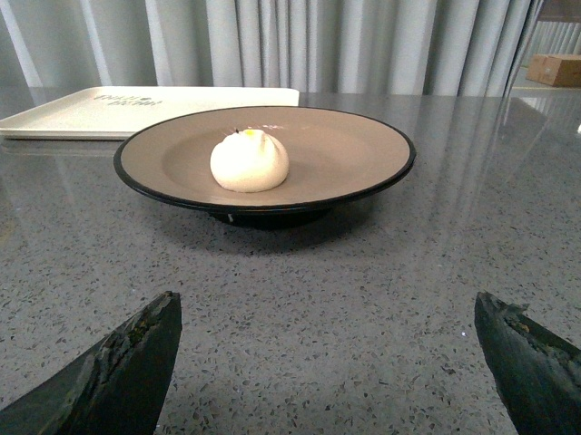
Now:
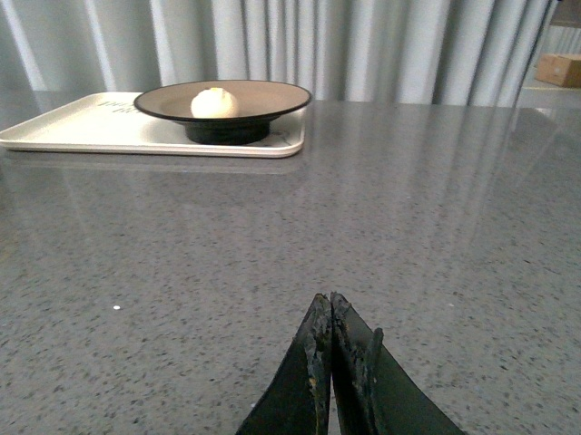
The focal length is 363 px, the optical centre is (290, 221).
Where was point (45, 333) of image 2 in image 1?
[46, 294]
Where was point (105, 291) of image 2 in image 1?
[104, 258]
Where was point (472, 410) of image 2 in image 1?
[458, 352]
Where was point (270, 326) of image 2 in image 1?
[265, 285]
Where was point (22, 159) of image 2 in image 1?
[19, 147]
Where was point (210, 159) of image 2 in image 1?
hidden
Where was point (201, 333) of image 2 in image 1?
[197, 292]
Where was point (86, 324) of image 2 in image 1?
[86, 286]
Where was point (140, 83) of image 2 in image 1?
[135, 79]
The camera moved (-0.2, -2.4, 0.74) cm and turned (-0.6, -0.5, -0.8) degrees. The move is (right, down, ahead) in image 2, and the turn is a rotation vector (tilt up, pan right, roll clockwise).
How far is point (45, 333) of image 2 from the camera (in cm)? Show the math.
In image 1: (46, 294)
Lens distortion: small
Without the rotation = (46, 294) rotated by (0.6, 0.5, 0.8) degrees = (50, 286)
Shift in y = 286 - 333 = -47 px
Pixels from centre = 286 - 221 = 65 px
Depth = (focal length × move down - pixels from centre × move ahead) / shift = (363 × (-2.4) - 65 × 0.74) / (-47) = (-871.2 - 48.1) / (-47) = -919.3 / (-47) = 19.6 cm
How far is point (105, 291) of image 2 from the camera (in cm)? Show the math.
In image 1: (104, 258)
Lens distortion: small
Without the rotation = (104, 258) rotated by (0.6, 0.5, 0.8) degrees = (108, 251)
Shift in y = 251 - 291 = -40 px
Pixels from centre = 251 - 221 = 30 px
Depth = (focal length × move down - pixels from centre × move ahead) / shift = (363 × (-2.4) - 30 × 0.74) / (-40) = (-871.2 - 22.2) / (-40) = -893.4 / (-40) = 22.3 cm
